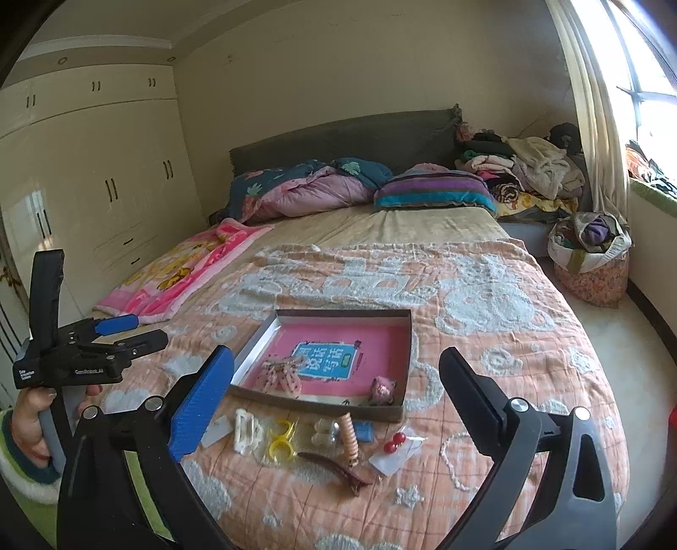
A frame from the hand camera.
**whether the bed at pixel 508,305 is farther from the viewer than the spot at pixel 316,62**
no

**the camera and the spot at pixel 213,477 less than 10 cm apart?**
no

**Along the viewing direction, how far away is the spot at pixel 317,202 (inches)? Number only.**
57

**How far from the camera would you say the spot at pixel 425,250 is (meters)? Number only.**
0.80

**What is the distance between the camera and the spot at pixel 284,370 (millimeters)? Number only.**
409

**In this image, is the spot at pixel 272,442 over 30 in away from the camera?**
no

